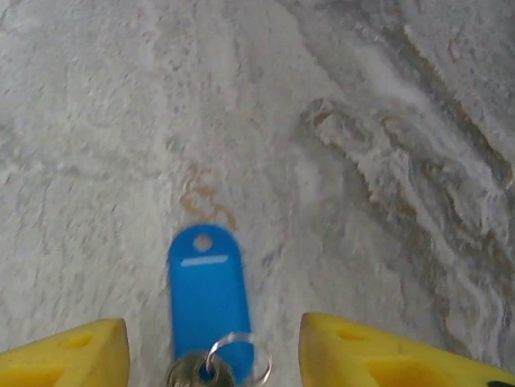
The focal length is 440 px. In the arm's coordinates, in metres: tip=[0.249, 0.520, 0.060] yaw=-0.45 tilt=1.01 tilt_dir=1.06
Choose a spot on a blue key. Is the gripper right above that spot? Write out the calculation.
Blue key: pixel (208, 284)
Going straight down, the gripper lands at: (204, 361)
Error right in the image ≈ 0.001 m
Error up in the image ≈ 0.021 m
Image right, in the arm's axes = (cos(yaw), sin(yaw)) = (cos(-0.45), sin(-0.45)) = (0.900, -0.435)
Image up, in the arm's axes = (-sin(yaw), cos(yaw)) = (0.435, 0.900)
Move = error right × image right + error up × image up = 0.001 × (0.900, -0.435) + 0.021 × (0.435, 0.900) = (0.010, 0.018) m
New position = tip + move = (0.249, 0.520) + (0.010, 0.018) = (0.259, 0.538) m
Distance to move = √(0.010² + 0.018²) = 0.021 m
Lined up (within 0.02 m)? 0.021 ≥ 0.02, so no
